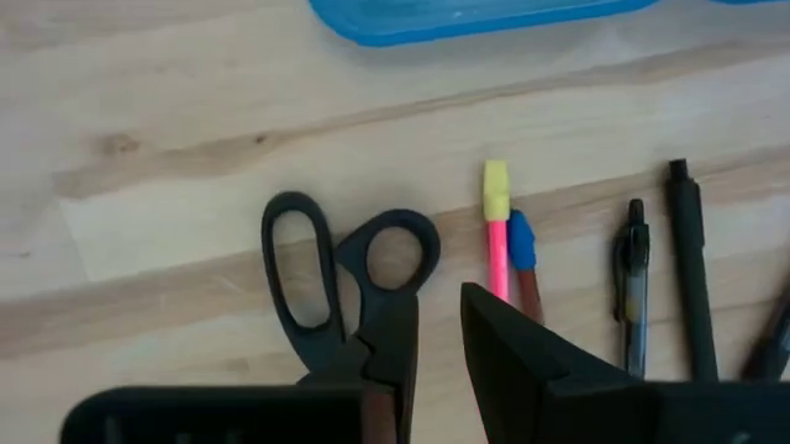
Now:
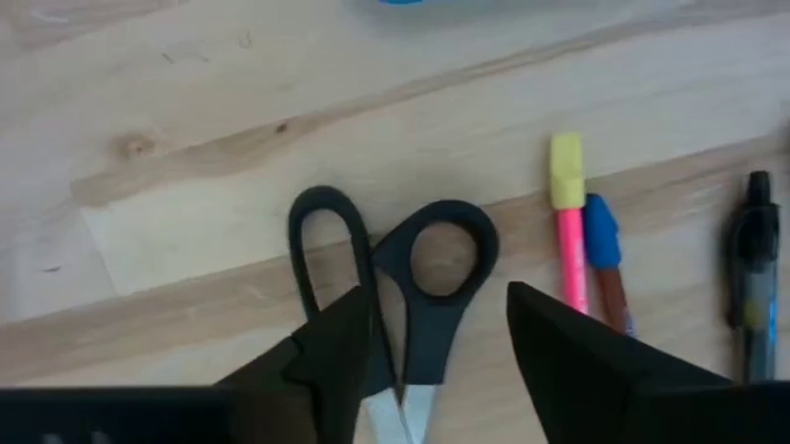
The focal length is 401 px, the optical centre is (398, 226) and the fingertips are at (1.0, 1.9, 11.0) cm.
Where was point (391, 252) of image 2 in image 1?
[352, 251]
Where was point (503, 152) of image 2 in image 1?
[446, 172]
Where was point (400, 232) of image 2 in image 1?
[360, 234]
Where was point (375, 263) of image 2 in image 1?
[337, 260]
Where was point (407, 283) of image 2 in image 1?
[364, 278]
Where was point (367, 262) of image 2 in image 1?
[329, 258]
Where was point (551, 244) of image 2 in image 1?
[482, 249]
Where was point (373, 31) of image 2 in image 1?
[344, 65]
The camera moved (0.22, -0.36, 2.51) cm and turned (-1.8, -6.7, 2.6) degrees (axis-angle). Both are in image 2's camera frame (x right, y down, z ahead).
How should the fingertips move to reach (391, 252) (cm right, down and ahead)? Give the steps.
Same point in image 1: (352, 251)
Lens distortion: small
Without the rotation = (352, 251) rotated by (1.8, 6.7, -2.6) degrees = (400, 239)
Disparity in y = 239 − 252 = -13 px
Pixels from centre = 239 − 226 = 13 px
Depth = (focal length × move down − pixels from centre × move ahead) ÷ disparity = (401 × (-0.36) − 13 × 2.51) ÷ (-13) = (-144.36 − 32.63) ÷ (-13) = -176.99 ÷ (-13) = 13.6 cm
Right of the camera = (x − centre x) × depth ÷ focal length = (391 − 398) × 13.6 ÷ 401 = -0.2 cm
Down from the camera = (y − centre y) × depth ÷ focal length = (252 − 226) × 13.6 ÷ 401 = 0.9 cm
From the fingertips = (right, down, depth) − fingertips = (-0.2, 0.9, 13.6) − (1.0, 1.9, 11.0) = (-1.2, -1.0, 2.6) cm
Between the fingers? no
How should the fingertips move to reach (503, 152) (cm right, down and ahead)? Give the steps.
Same point in image 1: (446, 172)
Lens distortion: small
Without the rotation = (446, 172) rotated by (1.8, 6.7, -2.6) degrees = (492, 155)
Disparity in x = 492 − 503 = -11 px
Pixels from centre = 492 − 398 = 94 px
Depth = (focal length × move right − pixels from centre × move ahead) ÷ disparity = (401 × 0.22 − 94 × 2.51) ÷ (-11) = (88.22 − 235.94) ÷ (-11) = -147.72 ÷ (-11) = 13.4 cm
Right of the camera = (x − centre x) × depth ÷ focal length = (503 − 398) × 13.4 ÷ 401 = 3.5 cm
Down from the camera = (y − centre y) × depth ÷ focal length = (152 − 226) × 13.4 ÷ 401 = -2.5 cm
From the fingertips = (right, down, depth) − fingertips = (3.5, -2.5, 13.4) − (1.0, 1.9, 11.0) = (2.5, -4.4, 2.4) cm
Between the fingers? no
